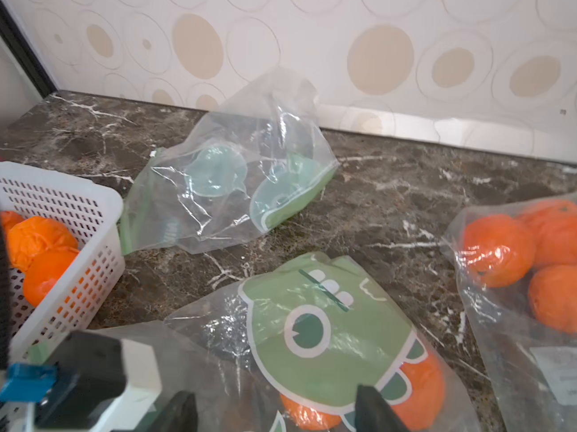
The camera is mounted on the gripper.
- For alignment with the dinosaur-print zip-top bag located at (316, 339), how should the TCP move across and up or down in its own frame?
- 1.3 in right / 4.2 in down
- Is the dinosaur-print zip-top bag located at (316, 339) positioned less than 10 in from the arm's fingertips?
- yes
